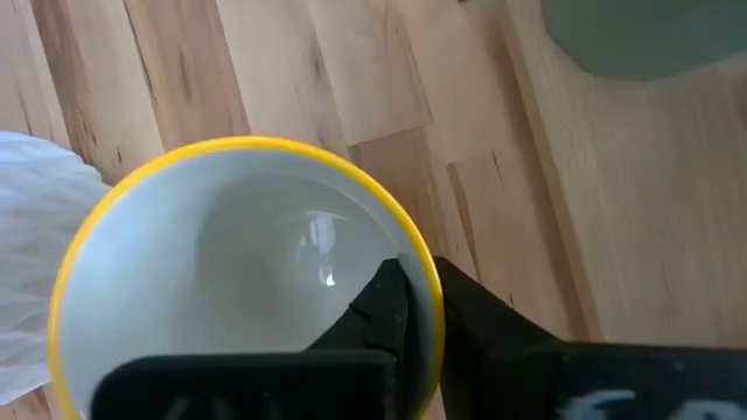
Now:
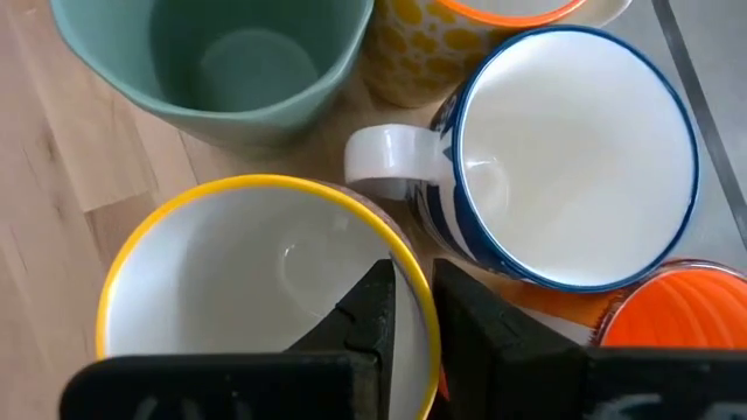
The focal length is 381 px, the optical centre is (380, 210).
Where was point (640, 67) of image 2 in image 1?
out of view
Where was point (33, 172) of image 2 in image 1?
[298, 94]
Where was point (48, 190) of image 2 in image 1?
[312, 117]
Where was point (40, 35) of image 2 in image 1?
out of view
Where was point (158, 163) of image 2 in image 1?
[433, 92]
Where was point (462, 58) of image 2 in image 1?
out of view
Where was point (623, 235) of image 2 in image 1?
out of view
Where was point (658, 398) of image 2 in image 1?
on the gripper
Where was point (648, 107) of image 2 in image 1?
out of view
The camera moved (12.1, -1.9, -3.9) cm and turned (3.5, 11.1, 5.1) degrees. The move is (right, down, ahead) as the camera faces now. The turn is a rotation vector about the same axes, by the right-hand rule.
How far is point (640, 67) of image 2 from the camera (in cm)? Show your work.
Match in image 1: out of view, so can't triangulate
Depth ~ 12.0 cm
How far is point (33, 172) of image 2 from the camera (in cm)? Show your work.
Match in image 1: (298, 94)
Lens distortion: small
With the camera's turn undone = (298, 94) rotated by (-3.5, -11.1, -5.1) degrees = (209, 124)
Parallax in x = 209 - 33 = 176 px
Pixels from centre = 209 - 380 = -171 px
Depth = (focal length * move right - pixels from centre * move ahead) / parallax = (381 * 12.1 - (-171) * (-3.9)) / 176 = (4610.1 - 666.9) / 176 = 3943.2 / 176 = 22.4 cm
